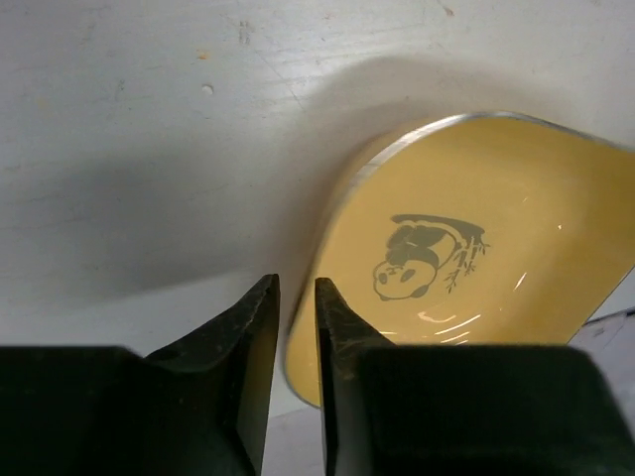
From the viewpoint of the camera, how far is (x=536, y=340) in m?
0.201

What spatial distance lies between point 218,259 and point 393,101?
88mm

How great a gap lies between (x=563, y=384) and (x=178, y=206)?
0.128 metres

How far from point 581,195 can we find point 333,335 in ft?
0.456

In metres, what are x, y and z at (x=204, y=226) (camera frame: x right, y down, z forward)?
(-0.039, -0.006, 0.145)

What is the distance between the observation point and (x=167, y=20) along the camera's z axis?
0.348 ft

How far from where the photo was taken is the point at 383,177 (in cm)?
14.5

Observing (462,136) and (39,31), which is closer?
(39,31)

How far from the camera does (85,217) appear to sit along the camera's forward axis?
0.426 feet

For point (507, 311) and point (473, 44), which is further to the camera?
point (507, 311)

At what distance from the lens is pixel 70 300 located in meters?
0.147

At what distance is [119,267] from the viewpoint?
144 millimetres

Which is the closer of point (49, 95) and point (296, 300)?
point (49, 95)

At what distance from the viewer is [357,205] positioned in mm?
150

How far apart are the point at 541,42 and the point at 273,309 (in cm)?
13.6

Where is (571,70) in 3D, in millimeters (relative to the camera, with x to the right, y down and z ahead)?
(100, -66, 148)

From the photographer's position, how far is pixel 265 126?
130mm

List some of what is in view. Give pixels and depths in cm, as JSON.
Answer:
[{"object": "yellow plate", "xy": [476, 247], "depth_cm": 18.6}]
